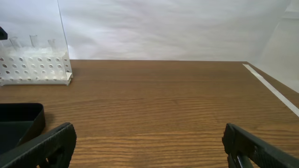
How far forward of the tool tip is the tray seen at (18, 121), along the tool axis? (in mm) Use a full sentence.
The remaining forward travel before the fingers are even with the tray seen at (18, 121) is 132mm.
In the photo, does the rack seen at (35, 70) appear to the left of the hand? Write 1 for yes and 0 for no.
1
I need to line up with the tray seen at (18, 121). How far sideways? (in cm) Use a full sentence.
The TCP must translate sideways to align with the tray seen at (18, 121), by 27.8cm left.
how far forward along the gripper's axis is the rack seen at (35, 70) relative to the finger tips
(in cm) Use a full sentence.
Counting only the direction the gripper points, the rack seen at (35, 70) is ahead of the jaw tips by 27.4cm.
